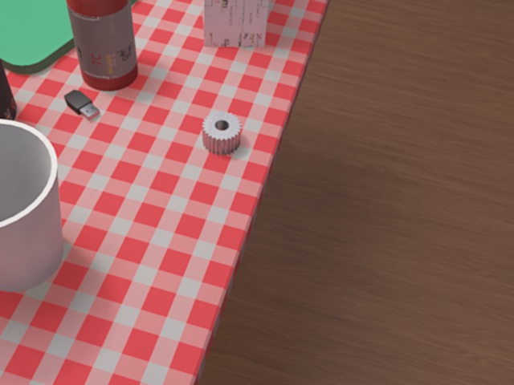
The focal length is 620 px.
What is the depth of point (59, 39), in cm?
57.4
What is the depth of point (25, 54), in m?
0.559
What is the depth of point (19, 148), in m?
0.405
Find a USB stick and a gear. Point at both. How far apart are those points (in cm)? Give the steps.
USB stick: at (81, 104), depth ≈ 52.3 cm
Gear: at (221, 133), depth ≈ 49.9 cm
Difference in the image plane ≈ 12.2 cm
Depth difference = 52.3 - 49.9 = 2.4 cm
Distance = √(difference in the image plane² + depth difference²) = √(12.2² + 2.4²) = 12.4 cm
